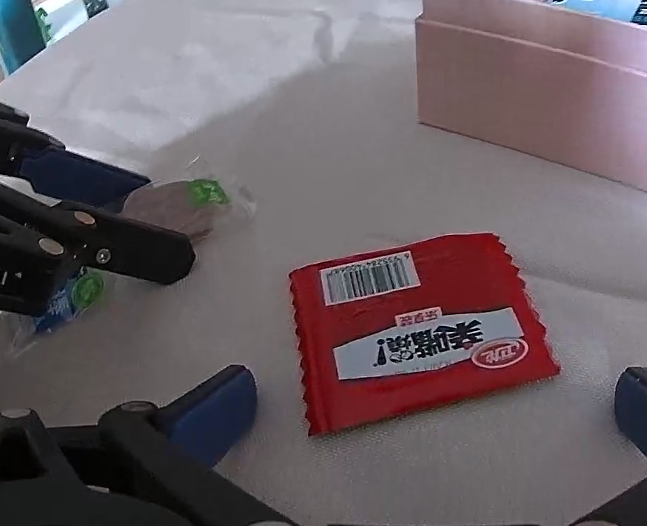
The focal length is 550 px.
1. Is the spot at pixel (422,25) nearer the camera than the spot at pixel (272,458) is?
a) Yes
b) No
b) No
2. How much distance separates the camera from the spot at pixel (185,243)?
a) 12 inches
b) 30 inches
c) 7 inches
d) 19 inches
c) 7 inches
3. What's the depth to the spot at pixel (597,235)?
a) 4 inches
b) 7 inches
b) 7 inches
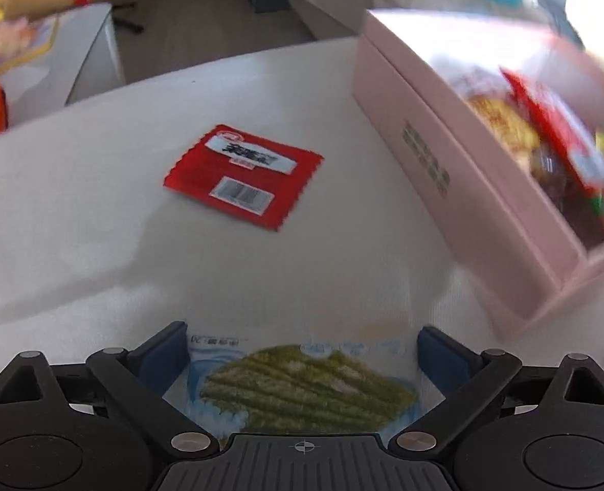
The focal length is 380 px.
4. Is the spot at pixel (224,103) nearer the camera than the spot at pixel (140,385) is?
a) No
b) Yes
a) No
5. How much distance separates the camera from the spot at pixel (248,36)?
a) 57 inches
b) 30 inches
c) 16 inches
a) 57 inches
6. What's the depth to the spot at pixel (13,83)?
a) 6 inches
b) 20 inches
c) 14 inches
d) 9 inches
b) 20 inches
